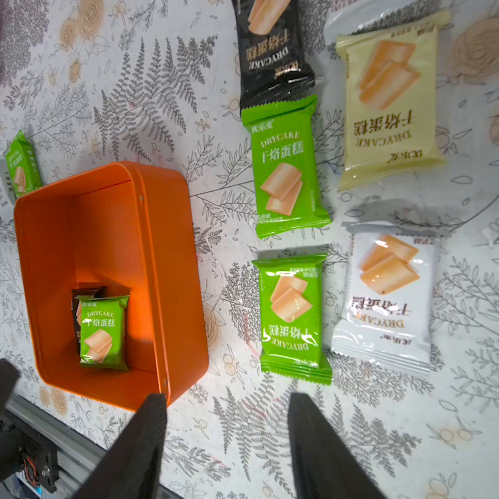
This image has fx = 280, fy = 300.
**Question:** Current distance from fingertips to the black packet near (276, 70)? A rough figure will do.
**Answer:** 18 centimeters

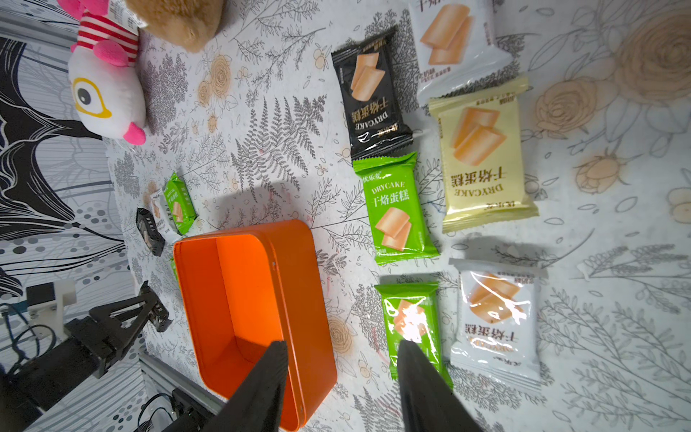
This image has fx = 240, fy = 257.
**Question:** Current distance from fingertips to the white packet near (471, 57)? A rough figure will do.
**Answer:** 16 centimeters

